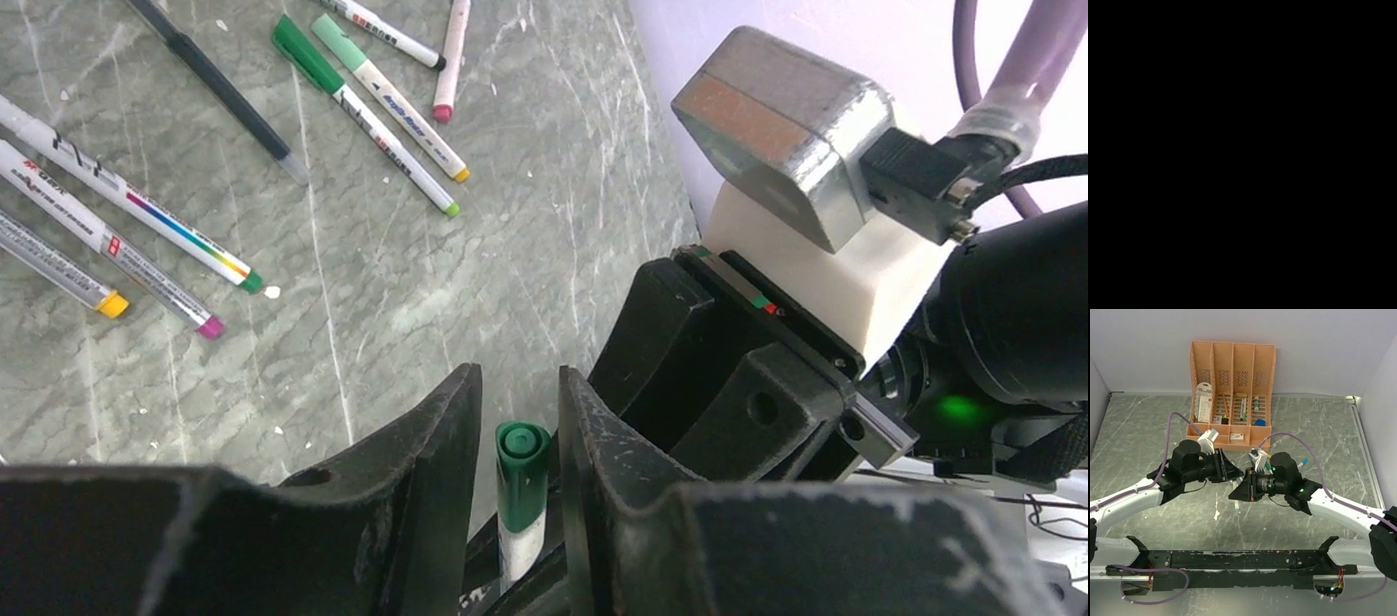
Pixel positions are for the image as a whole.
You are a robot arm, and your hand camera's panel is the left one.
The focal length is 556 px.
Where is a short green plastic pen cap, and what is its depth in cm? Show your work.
Position in the image: (522, 474)
Opposite edges: (498, 476), (547, 476)
Span in the image = 547 - 498 = 49 px
True span ≈ 1.1 cm
Depth = focal length · true span / span in the image = 556 · 1.1 / 49 = 12.5 cm
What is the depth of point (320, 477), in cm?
7.5
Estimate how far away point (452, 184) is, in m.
0.371
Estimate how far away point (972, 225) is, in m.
0.108
